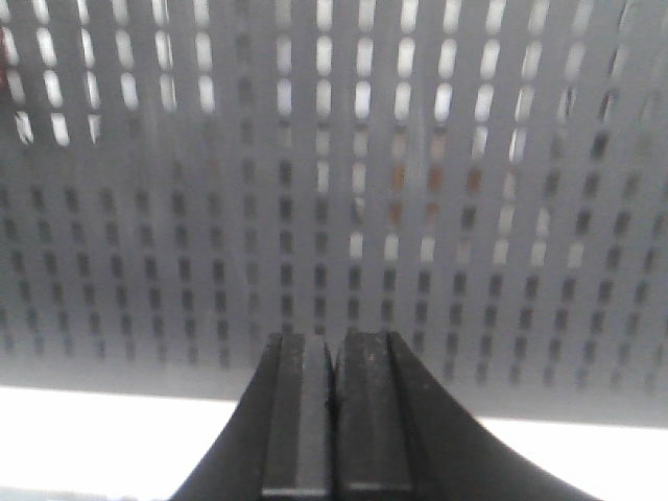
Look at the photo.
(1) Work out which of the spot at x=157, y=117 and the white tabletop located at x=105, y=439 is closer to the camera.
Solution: I'd say the spot at x=157, y=117.
